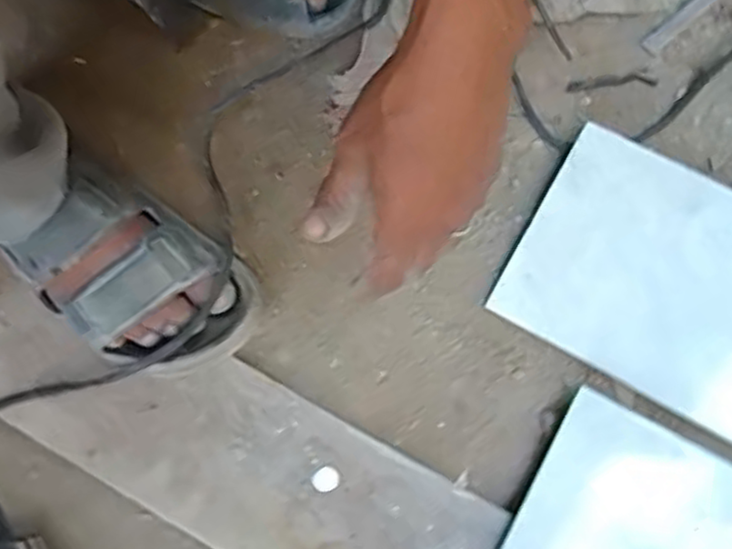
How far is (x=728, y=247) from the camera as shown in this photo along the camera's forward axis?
494 mm

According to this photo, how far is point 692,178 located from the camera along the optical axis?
507 millimetres

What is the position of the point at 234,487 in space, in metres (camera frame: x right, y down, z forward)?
(-0.089, 0.149, 0.516)

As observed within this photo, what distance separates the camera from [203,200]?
1.943 feet

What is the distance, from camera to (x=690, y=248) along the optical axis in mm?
500

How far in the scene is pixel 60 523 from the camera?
54.0 centimetres

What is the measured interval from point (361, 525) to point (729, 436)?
26.8 centimetres

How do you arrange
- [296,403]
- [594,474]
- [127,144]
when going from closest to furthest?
[594,474] → [296,403] → [127,144]

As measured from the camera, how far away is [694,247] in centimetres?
49.9

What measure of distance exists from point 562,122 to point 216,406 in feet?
1.144

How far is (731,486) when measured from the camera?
46.3 centimetres

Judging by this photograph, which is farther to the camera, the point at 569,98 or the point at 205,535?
the point at 569,98

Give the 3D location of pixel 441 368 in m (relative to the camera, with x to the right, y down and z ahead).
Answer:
(0.058, 0.070, 0.531)

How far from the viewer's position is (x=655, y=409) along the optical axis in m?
0.493

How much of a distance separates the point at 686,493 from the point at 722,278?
155mm

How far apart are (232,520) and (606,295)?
1.017ft

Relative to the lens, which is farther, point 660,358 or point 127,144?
point 127,144

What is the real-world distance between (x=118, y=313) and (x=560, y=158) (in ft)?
1.130

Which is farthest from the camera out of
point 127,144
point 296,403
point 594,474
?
point 127,144

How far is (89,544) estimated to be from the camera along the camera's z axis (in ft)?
1.757

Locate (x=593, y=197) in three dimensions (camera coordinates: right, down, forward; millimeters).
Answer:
(174, -59, 525)

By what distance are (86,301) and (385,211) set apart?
0.275m

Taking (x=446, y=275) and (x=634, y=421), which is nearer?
(x=634, y=421)
